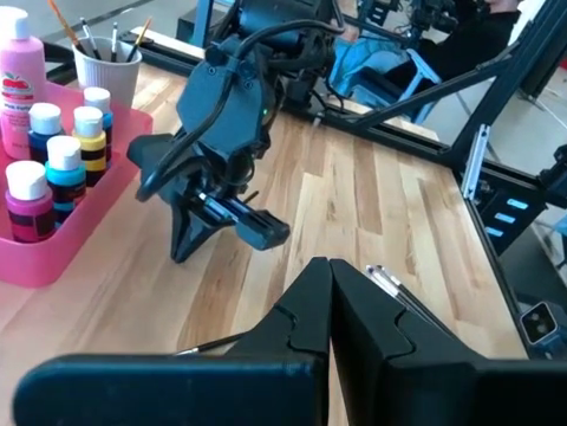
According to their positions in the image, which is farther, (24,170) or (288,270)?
(288,270)

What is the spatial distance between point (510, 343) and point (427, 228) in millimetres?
207

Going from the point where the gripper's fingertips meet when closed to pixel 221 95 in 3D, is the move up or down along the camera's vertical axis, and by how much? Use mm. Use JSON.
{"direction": "up", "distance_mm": 104}

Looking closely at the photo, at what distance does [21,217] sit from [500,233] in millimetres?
919

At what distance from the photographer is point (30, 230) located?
0.337m

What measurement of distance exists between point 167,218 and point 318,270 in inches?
15.65

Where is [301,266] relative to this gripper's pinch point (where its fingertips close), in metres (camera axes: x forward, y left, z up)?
(0.359, -0.010, -0.046)

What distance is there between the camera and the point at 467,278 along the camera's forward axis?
54.6cm

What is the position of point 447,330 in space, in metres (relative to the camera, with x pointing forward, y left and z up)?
(0.456, -0.198, -0.142)

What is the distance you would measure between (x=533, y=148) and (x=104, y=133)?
175.00 inches

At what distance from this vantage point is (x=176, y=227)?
0.397m

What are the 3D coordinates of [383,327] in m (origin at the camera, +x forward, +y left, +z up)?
(0.067, -0.018, -0.020)

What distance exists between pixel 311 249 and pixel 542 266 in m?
2.440

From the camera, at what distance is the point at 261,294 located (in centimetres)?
41.9

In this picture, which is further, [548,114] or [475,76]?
[548,114]

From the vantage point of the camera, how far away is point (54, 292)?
13.81 inches

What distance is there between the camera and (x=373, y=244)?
0.543 m

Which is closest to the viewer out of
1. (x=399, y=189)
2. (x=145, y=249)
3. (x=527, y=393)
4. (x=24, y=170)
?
(x=527, y=393)

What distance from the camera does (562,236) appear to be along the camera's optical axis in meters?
2.447

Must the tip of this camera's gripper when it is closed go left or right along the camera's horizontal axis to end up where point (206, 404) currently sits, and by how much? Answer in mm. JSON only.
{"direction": "left", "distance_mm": 20}

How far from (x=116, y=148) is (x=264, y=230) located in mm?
288

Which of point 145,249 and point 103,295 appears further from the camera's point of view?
point 145,249

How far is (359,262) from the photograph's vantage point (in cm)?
50.5

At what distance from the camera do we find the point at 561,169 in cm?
80.6

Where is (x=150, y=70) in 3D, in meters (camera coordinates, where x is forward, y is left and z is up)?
(0.758, 0.261, 0.280)

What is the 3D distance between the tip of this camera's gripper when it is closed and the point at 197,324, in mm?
289

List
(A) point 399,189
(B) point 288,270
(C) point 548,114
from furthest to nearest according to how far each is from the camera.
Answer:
(C) point 548,114 > (A) point 399,189 > (B) point 288,270
